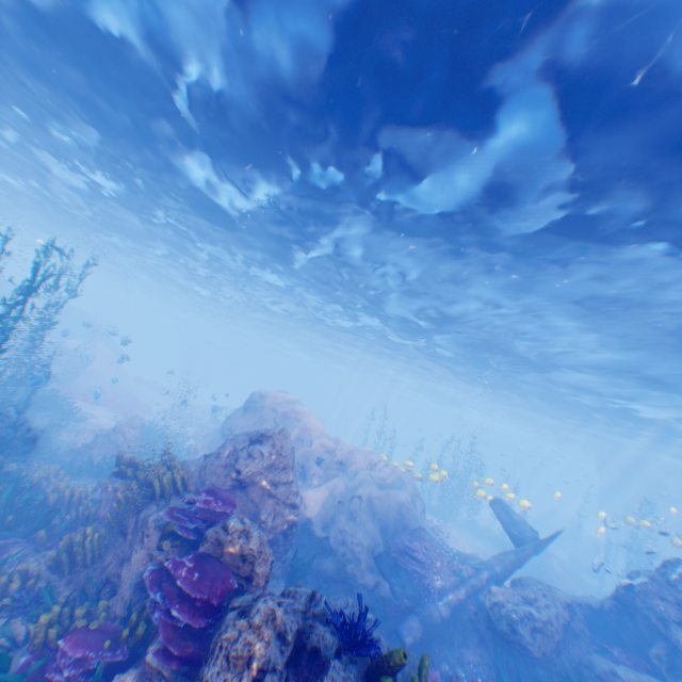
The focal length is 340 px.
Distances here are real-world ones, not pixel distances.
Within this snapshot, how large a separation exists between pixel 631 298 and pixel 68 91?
813 inches

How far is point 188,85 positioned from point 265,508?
38.6 feet

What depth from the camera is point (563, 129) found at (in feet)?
23.3

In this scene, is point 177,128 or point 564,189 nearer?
point 564,189

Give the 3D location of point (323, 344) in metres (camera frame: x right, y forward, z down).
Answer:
(-2.19, 42.44, 0.46)

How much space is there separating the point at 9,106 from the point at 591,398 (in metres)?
36.0

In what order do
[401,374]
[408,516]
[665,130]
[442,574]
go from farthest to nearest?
[401,374] > [408,516] > [442,574] > [665,130]

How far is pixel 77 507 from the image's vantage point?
29.2 ft

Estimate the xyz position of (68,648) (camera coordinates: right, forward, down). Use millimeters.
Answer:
(-3796, 4754, 4286)

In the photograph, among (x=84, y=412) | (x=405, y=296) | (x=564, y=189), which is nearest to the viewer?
(x=564, y=189)

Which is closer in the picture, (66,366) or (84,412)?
(84,412)

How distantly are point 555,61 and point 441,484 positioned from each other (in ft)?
105

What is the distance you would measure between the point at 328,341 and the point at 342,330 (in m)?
7.72

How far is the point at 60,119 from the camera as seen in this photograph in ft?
45.0

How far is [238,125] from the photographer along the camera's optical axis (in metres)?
10.4

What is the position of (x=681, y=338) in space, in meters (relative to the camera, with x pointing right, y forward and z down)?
(13.00, 13.02, -0.10)

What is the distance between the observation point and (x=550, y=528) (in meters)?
38.8

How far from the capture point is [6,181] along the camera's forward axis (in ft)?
79.0

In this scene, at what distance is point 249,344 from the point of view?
76.2m

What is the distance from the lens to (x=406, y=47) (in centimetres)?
666

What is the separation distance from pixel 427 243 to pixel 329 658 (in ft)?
39.7

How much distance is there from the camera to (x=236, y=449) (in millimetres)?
9359

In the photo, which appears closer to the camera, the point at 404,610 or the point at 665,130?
the point at 665,130
